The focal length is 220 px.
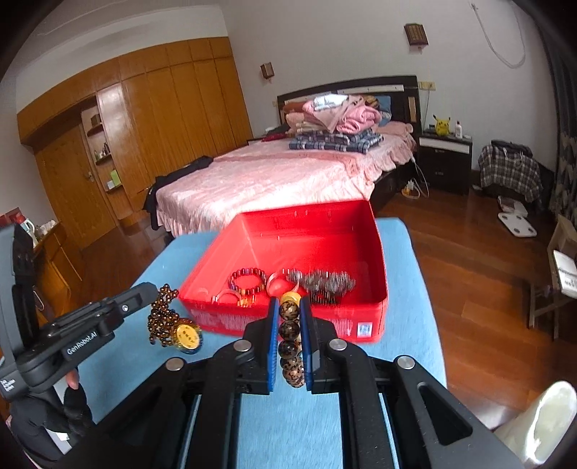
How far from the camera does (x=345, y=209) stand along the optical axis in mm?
373

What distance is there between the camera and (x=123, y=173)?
2.28 m

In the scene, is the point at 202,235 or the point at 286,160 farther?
the point at 286,160

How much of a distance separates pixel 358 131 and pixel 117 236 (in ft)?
10.48

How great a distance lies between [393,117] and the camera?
175.0 cm

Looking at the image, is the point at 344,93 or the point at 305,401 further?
the point at 344,93

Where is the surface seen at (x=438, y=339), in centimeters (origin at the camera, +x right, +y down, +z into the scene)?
(17.1, 10.7, 19.4)

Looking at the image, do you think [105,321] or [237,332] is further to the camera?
[237,332]

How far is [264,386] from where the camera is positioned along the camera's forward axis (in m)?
0.06

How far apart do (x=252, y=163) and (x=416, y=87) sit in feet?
5.67

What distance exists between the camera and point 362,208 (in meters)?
0.36

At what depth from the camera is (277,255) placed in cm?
39.1

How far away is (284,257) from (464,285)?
0.92m

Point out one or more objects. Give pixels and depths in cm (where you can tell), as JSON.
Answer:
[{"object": "dark bead bracelet", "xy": [247, 280]}, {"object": "open red tin box", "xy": [375, 253]}, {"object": "necklace", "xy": [162, 318]}, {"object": "blue table", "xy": [415, 307], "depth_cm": 23.9}, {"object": "pink bed", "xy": [274, 177], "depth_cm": 98.7}, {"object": "silver chain", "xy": [326, 281]}]

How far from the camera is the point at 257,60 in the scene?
247.2 cm

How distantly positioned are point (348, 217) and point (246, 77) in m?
3.75

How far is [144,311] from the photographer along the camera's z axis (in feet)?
1.09

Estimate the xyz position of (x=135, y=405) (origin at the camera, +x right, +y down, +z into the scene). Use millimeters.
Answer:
(-45, 47, 40)
